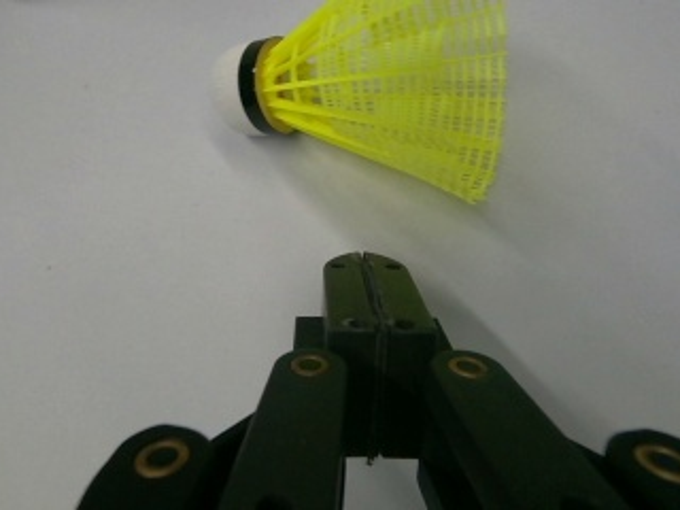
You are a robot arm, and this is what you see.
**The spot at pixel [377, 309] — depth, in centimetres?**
about 8.1 cm

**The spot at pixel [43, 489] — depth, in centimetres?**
about 11.4 cm

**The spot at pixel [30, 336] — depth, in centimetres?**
about 13.2 cm

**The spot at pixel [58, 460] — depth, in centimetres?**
about 11.7 cm

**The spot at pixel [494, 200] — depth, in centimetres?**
about 12.7 cm

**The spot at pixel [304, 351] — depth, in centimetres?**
about 7.3 cm

